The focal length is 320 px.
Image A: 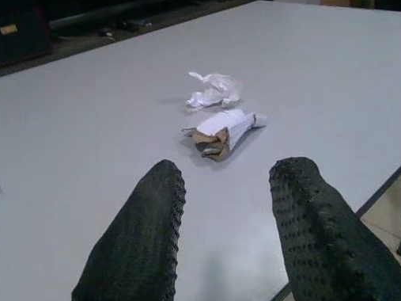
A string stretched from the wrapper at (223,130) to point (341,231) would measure 0.272 m.
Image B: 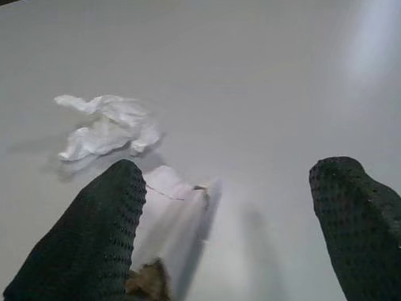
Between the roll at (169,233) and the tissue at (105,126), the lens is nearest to the roll.
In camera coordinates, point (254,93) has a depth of 0.313 m.
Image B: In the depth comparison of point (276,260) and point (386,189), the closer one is point (386,189).
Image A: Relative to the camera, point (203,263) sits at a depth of 0.238 m.
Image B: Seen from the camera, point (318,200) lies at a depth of 0.097 m.
